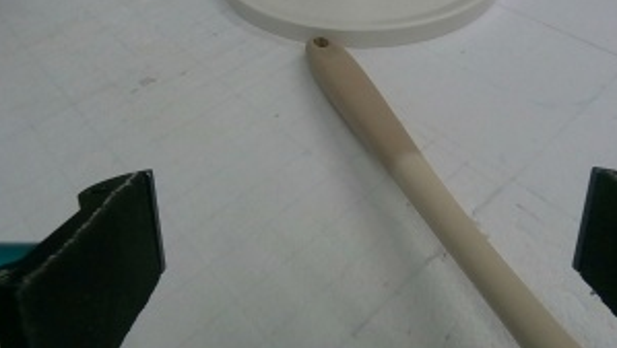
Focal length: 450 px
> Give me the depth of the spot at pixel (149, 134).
9.1 inches
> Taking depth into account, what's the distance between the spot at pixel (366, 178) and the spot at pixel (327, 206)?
0.9 inches
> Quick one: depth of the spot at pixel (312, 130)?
8.9 inches
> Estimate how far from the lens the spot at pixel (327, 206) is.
7.7 inches
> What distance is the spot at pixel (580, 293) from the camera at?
6.5 inches
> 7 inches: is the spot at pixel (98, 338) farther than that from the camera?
nope
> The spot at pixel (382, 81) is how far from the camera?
9.8 inches
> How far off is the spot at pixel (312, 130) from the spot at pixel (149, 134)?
3.3 inches
